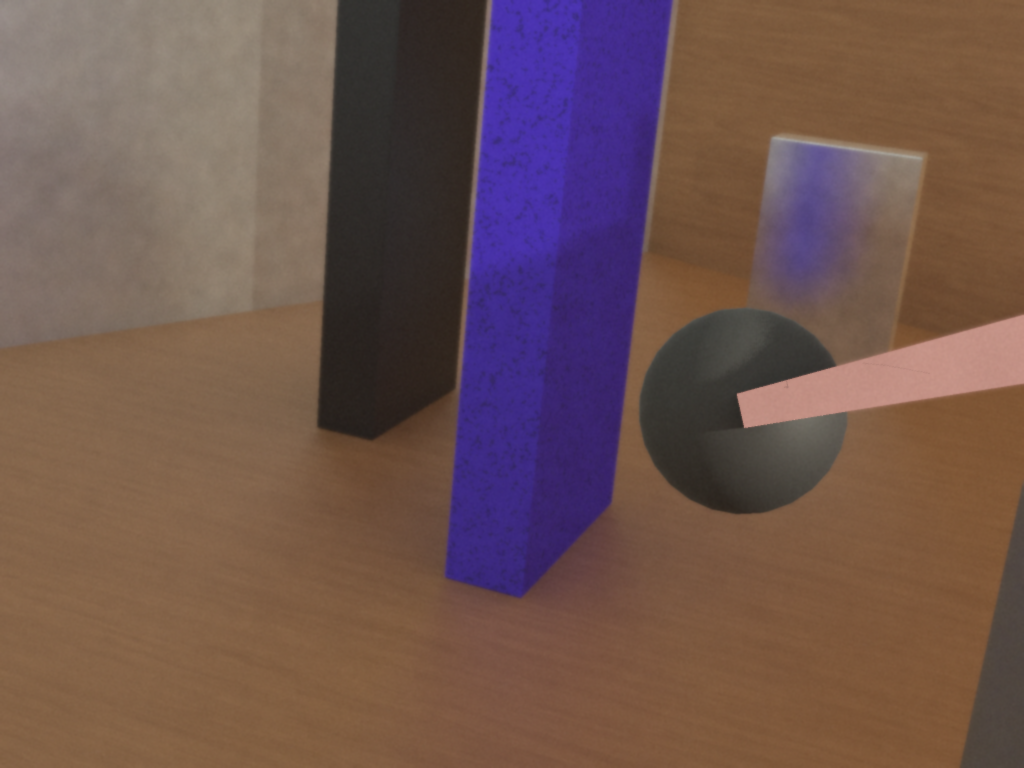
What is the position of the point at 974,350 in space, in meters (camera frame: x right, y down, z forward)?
(0.089, -0.006, 0.265)

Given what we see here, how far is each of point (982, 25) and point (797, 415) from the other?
412.0 centimetres

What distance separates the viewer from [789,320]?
30.7 cm

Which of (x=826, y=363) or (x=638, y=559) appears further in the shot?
(x=638, y=559)

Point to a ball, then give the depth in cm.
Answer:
(710,415), 29.4 cm

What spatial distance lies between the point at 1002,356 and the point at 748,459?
0.057 metres

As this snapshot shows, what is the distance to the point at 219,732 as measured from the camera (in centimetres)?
187.4

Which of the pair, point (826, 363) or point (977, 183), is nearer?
point (826, 363)

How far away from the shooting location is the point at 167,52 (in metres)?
3.436

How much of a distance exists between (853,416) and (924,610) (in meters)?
1.063

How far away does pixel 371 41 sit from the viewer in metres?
2.727

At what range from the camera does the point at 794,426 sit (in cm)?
29.3

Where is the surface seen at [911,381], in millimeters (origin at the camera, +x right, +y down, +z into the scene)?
(79, 0, 271)

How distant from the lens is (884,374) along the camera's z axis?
27.3 centimetres

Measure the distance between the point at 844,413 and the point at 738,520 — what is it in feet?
8.125

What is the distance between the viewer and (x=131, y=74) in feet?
11.101

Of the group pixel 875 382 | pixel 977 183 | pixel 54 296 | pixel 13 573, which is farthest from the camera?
pixel 977 183

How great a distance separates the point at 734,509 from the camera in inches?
12.07
